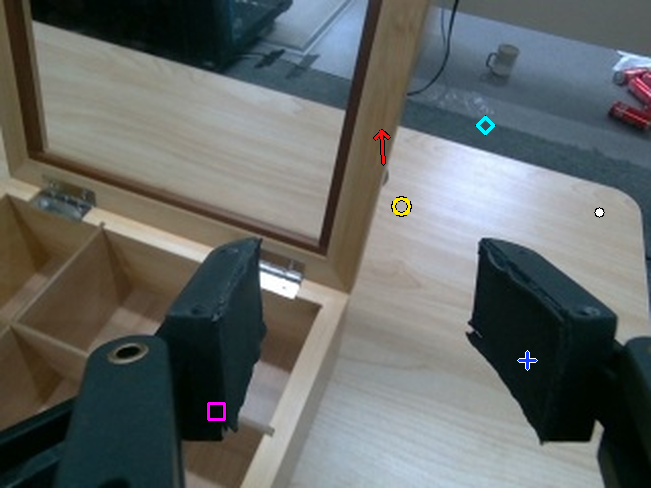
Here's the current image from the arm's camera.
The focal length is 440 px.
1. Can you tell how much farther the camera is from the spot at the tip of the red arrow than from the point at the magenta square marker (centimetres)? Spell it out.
Twelve centimetres
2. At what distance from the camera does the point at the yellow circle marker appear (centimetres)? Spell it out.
Thirty-eight centimetres
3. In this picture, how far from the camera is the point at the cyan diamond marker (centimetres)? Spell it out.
One hundred fifty-eight centimetres
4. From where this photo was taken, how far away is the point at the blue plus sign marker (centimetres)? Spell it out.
Eight centimetres
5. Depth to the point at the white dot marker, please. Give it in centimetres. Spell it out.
Thirty-nine centimetres
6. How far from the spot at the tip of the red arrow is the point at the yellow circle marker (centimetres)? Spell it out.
Nineteen centimetres
